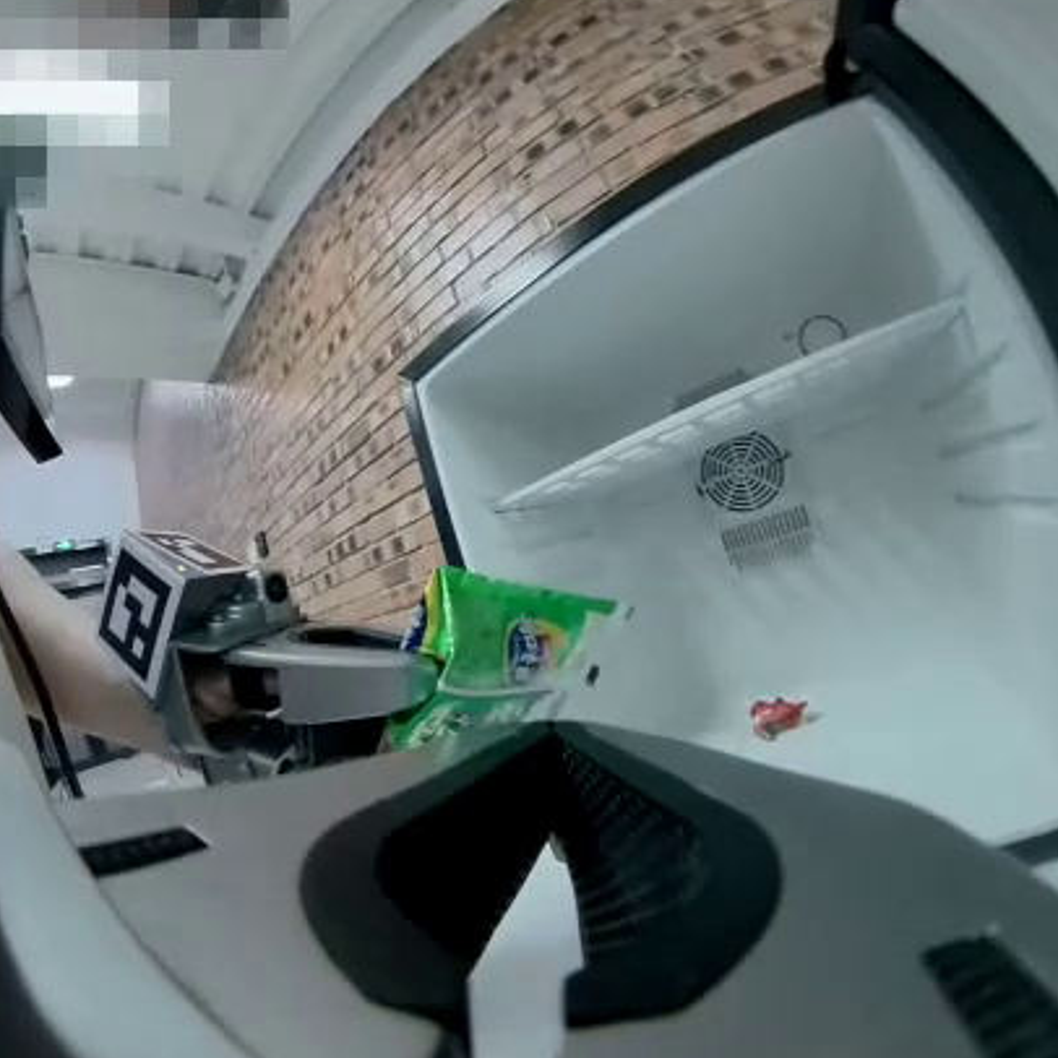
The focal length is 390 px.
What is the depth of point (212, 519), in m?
1.71
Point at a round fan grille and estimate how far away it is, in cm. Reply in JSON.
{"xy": [741, 475], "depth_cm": 35.5}
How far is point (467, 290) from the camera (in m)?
0.69
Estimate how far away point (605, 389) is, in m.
0.39
